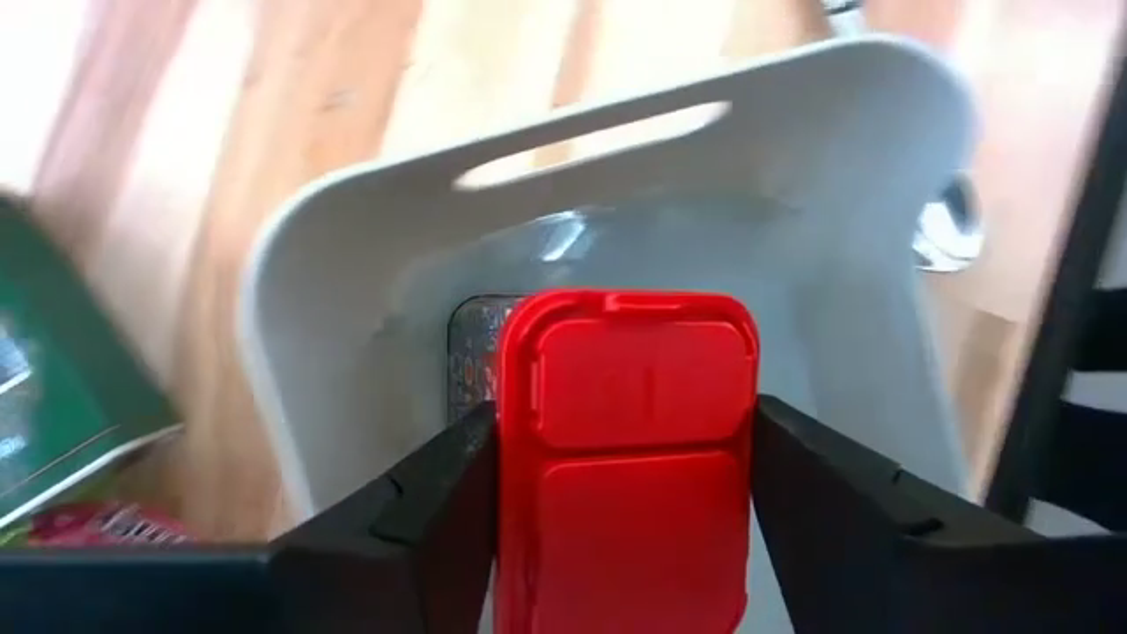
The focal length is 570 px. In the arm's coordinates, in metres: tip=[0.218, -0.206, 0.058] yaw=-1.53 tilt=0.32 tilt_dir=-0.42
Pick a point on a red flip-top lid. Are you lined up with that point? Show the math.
Red flip-top lid: pixel (627, 363)
Going straight down, the gripper lands at: (620, 422)
Offset right in the picture ≈ -0.002 m
Offset up in the picture ≈ 0.013 m
Picture right, in the arm's axes = (cos(yaw), sin(yaw)) = (cos(-1.53), sin(-1.53)) = (0.041, -0.999)
Picture up, in the arm's axes = (-sin(yaw), cos(yaw)) = (0.999, 0.041)
Move = offset right * picture right + offset up * picture up = -0.002 * (0.041, -0.999) + 0.013 * (0.999, 0.041) = (0.013, 0.003) m
Target = tip + move = (0.218, -0.206) + (0.013, 0.003) = (0.231, -0.203) m
Distance to move = sqrt(0.013^2 + 0.003^2) = 0.013 m
Lined up (within 0.02 m)? 0.013 < 0.02, so yes
